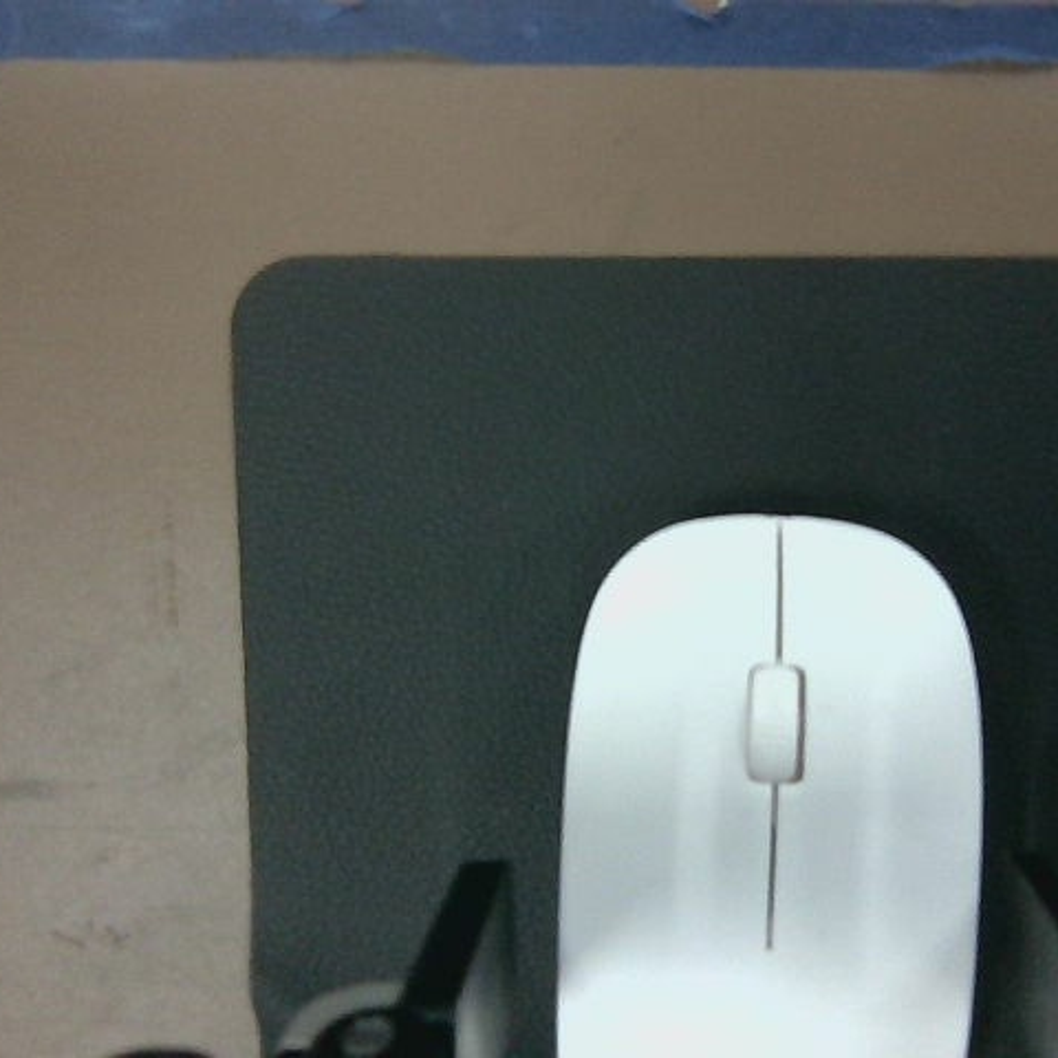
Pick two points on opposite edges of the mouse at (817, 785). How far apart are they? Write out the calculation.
True size ≈ 5.8 cm
Edges: (565, 785), (981, 785)
Size in the image = 981 - 565 = 416 px
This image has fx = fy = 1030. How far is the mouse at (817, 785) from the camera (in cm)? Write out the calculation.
Distance from the camera = focal length · true size / size in the image = 1030 · 5.8 / 416 = 14.4 cm
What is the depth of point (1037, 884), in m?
0.139
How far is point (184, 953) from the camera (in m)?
0.168
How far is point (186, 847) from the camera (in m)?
0.166
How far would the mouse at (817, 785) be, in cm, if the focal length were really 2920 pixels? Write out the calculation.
Distance from the camera = focal length · true size / size in the image = 2920 · 5.8 / 416 = 40.7 cm
